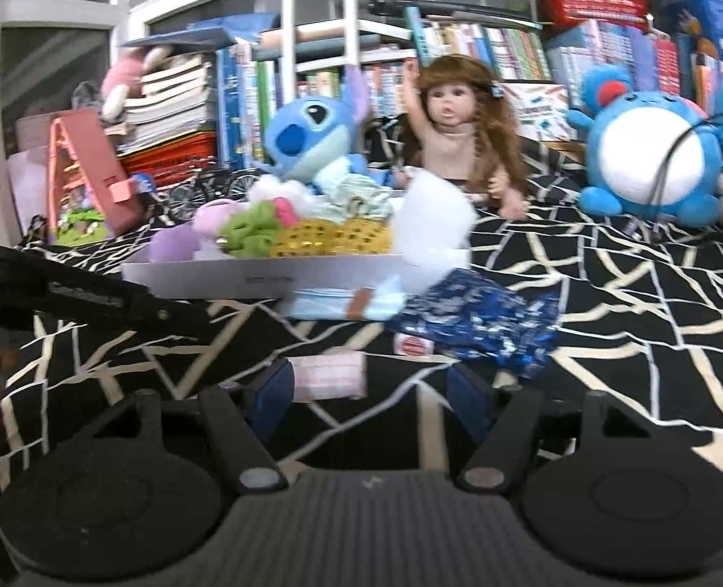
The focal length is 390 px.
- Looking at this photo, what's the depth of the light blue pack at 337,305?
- about 10.1 inches
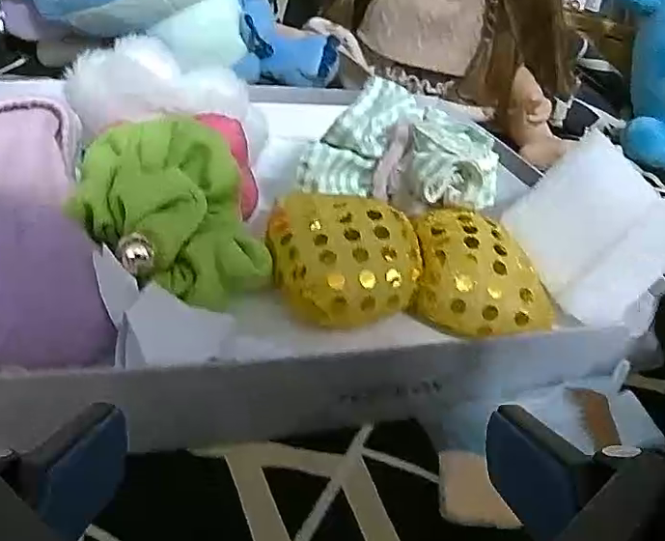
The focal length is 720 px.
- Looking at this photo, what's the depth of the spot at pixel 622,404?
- about 9.9 inches
